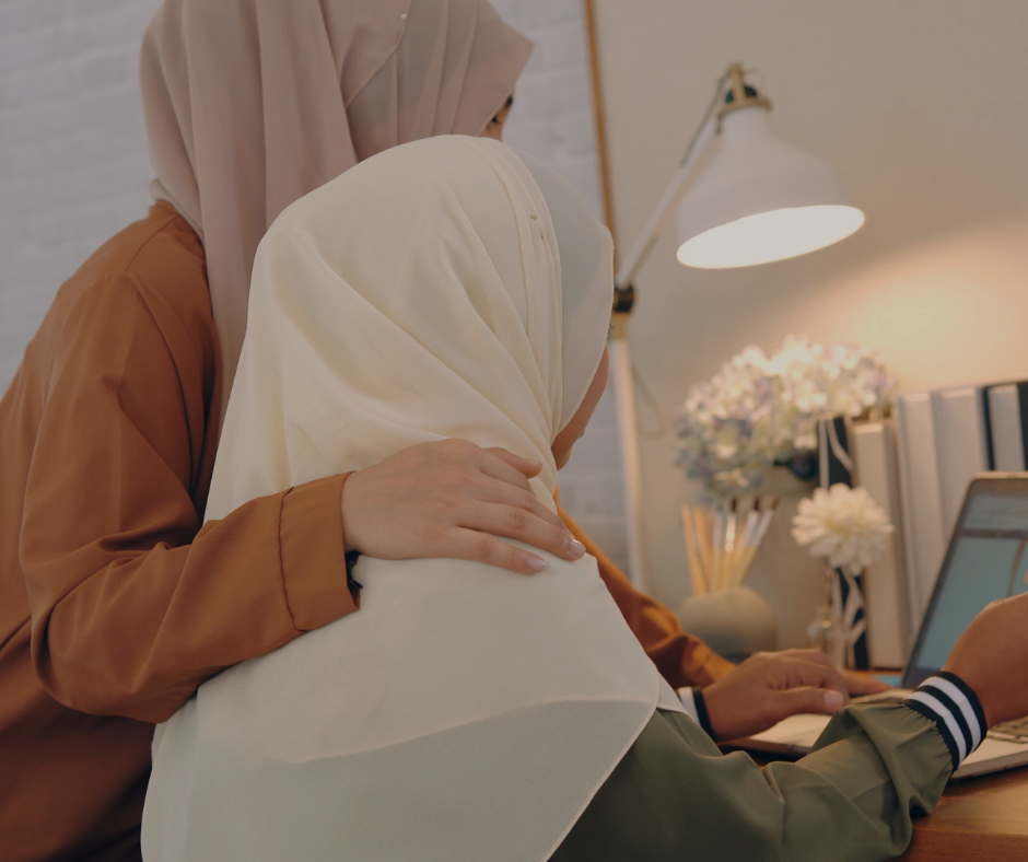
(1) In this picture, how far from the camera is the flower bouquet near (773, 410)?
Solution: 1.47m
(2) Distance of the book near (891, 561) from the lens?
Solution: 1.40m
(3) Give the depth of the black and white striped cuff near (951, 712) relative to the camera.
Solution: 0.94m
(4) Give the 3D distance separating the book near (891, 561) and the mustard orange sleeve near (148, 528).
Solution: 0.82m
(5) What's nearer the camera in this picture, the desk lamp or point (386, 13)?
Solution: point (386, 13)
